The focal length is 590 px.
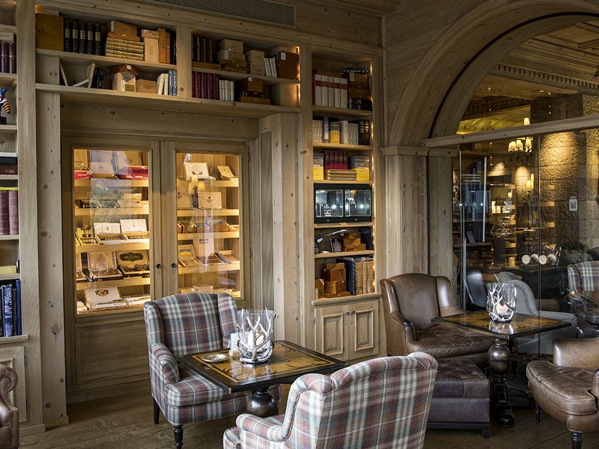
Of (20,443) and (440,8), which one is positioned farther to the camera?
(440,8)

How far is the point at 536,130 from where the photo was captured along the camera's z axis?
16.1 feet

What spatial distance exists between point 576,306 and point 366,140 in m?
2.60

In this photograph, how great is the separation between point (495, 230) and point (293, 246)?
1.89 meters

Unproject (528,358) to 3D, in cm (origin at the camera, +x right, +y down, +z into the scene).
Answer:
(200, 118, 523)

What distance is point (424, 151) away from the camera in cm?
621

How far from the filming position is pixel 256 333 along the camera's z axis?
345cm

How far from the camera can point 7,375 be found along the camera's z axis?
11.3 feet

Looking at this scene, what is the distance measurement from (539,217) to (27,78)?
13.8 feet

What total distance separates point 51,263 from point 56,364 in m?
0.78

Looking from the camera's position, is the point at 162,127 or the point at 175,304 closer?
the point at 175,304

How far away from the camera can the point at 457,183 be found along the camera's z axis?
5.93m

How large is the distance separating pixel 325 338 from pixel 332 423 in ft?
11.7

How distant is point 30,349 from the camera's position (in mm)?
4369

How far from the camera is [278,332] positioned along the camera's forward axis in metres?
5.79

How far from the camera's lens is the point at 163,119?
17.8 ft

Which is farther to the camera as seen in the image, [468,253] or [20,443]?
[468,253]

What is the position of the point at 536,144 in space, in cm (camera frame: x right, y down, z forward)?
(198, -67, 499)

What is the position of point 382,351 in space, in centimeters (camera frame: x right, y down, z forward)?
(87, 134, 626)

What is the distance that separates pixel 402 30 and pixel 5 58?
370 cm

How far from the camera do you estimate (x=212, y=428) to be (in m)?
4.34
